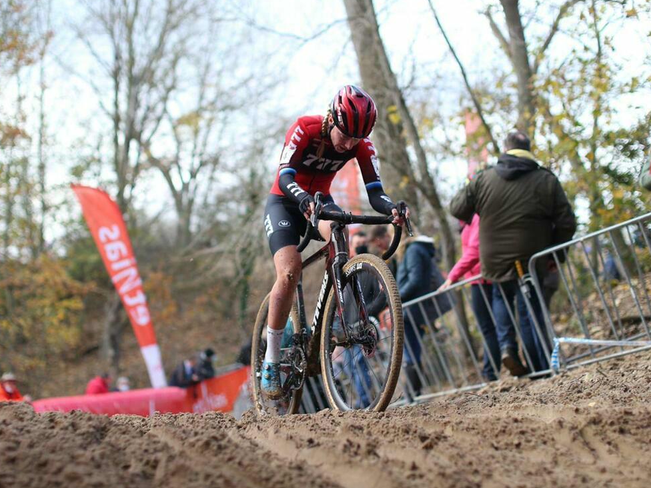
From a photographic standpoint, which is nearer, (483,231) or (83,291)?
(483,231)

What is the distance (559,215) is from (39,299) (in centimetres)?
2056

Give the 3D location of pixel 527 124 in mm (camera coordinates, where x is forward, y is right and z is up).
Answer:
(10291, 2662, 1582)

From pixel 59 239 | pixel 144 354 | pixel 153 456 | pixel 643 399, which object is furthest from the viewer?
pixel 59 239

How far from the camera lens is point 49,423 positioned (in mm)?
3879

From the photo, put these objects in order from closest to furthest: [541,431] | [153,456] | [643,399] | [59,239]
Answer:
[153,456] → [541,431] → [643,399] → [59,239]

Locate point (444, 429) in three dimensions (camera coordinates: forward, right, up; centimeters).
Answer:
(410, 62, -97)

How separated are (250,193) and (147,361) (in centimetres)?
652

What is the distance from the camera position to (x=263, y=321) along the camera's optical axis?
6.35m

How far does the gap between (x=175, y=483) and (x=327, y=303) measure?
2.50m

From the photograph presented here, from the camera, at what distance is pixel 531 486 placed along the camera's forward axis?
3.32 metres

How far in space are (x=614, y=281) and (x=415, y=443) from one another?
20.6ft

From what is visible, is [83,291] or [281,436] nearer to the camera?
[281,436]

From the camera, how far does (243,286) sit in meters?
22.7

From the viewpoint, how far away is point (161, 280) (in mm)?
29741

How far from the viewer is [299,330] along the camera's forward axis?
19.1 feet

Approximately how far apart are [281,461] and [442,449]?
0.79 m

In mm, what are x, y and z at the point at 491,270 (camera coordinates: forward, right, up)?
(7259, 1544, -243)

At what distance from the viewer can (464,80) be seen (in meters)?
9.79

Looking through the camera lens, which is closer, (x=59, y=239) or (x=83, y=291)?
(x=83, y=291)

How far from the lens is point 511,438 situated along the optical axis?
12.9ft

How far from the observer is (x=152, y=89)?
2906cm

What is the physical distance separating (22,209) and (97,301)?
773 cm
